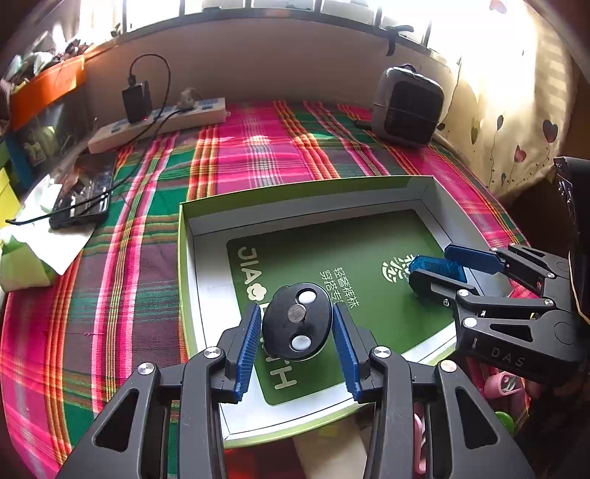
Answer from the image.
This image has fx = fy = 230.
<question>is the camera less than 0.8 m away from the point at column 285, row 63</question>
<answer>Yes.</answer>
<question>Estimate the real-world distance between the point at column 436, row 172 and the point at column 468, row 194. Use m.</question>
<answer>0.064 m.</answer>
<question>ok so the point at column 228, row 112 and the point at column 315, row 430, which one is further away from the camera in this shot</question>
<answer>The point at column 228, row 112.</answer>
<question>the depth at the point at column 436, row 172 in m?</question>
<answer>0.293 m.</answer>
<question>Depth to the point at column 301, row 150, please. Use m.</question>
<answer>0.262 m.</answer>
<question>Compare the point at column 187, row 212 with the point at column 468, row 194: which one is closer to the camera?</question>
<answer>The point at column 187, row 212.</answer>
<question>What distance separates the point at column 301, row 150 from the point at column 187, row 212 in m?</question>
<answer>0.173 m.</answer>
